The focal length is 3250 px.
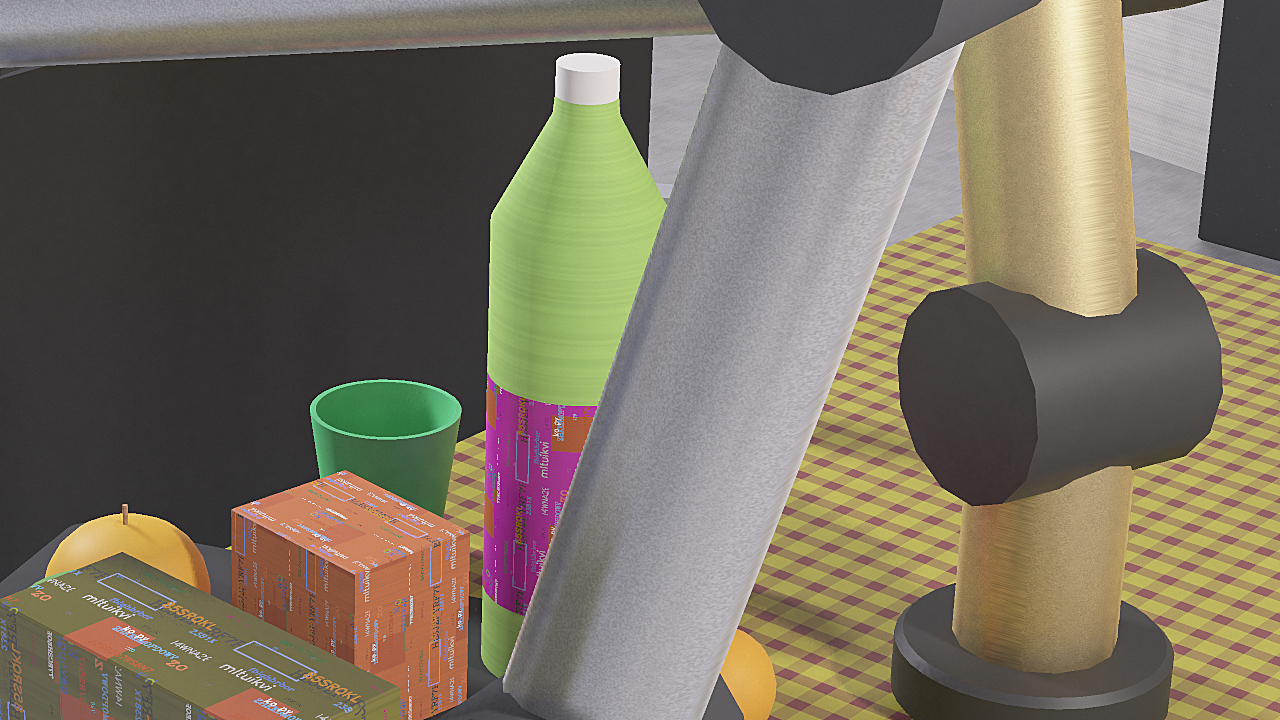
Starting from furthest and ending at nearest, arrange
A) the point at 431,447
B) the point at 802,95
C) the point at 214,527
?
the point at 214,527 > the point at 431,447 > the point at 802,95

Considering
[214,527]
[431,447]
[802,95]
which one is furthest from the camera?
[214,527]

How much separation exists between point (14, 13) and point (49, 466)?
0.91 m

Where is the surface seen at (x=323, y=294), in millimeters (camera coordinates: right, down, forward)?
(-219, -45, 2245)

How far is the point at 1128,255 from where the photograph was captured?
59.69 inches

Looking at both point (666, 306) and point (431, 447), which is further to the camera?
point (431, 447)

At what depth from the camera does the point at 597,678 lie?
3.711 feet

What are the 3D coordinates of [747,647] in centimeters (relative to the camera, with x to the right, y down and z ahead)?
(5.1, 13.6, 153.9)

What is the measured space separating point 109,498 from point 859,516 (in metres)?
0.57

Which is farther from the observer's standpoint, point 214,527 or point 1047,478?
point 214,527

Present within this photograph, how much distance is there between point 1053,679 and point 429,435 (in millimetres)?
348

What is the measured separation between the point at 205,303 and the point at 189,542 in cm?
57.4

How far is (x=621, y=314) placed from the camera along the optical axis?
152.4cm

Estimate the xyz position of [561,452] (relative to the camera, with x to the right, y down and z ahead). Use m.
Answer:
(-0.037, 0.044, 1.547)

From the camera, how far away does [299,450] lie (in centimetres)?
226.9

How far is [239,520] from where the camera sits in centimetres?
156.0

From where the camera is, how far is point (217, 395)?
218.5 centimetres

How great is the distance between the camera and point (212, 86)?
2101mm

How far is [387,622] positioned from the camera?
5.014ft

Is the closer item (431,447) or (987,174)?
(987,174)

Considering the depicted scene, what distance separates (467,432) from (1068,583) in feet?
3.07

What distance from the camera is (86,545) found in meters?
1.57

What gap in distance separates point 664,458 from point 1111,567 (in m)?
0.53
